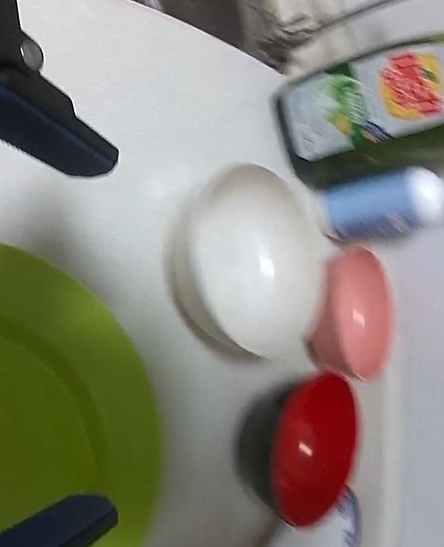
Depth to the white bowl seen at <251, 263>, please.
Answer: ~32 cm
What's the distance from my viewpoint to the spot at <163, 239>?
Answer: ~27 cm
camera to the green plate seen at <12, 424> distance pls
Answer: ~17 cm
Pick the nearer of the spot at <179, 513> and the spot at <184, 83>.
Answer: the spot at <179, 513>
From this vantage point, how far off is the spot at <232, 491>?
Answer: ~28 cm
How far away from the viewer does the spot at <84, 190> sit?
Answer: ~23 cm
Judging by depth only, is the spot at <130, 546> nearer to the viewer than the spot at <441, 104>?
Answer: yep
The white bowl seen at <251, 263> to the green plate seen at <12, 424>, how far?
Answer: ~21 cm
